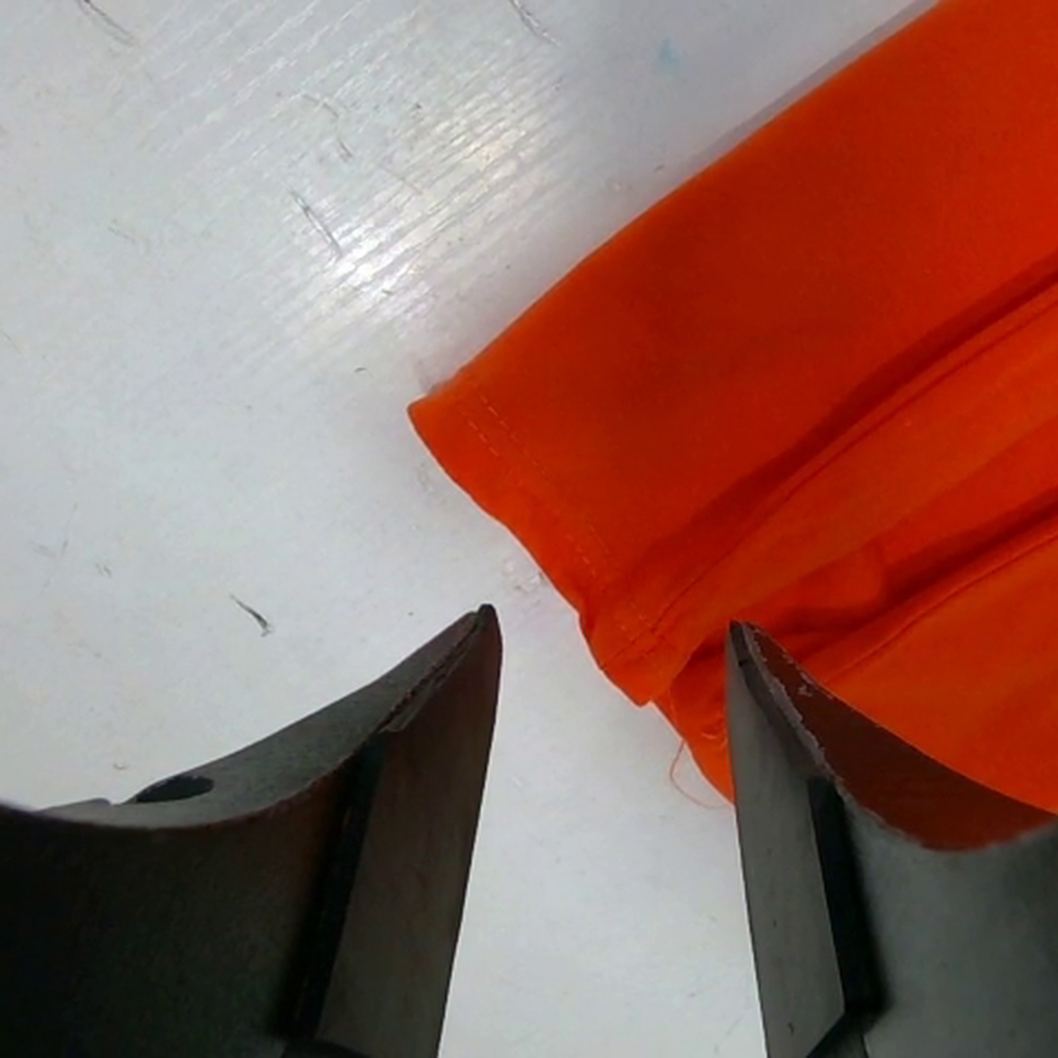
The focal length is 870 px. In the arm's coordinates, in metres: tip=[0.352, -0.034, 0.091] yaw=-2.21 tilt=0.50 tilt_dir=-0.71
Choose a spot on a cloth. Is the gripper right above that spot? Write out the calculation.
Cloth: at (959, 391)
Where the gripper would land: (613, 509)
Offset right in the image ≈ 0.083 m
Offset up in the image ≈ 0.028 m
Image right, in the arm's axes = (cos(yaw), sin(yaw)) = (cos(-2.21), sin(-2.21)) = (-0.597, -0.803)
Image up, in the arm's axes = (-sin(yaw), cos(yaw)) = (0.803, -0.597)
Move = offset right · image right + offset up · image up = 0.083 · (-0.597, -0.803) + 0.028 · (0.803, -0.597) = (-0.027, -0.083) m
Target = tip + move = (0.352, -0.034) + (-0.027, -0.083) = (0.325, -0.117) m
Distance to move = √((-0.027)² + (-0.083)²) = 0.087 m
Lined up (within 0.02 m)? 0.087 ≥ 0.02, so no
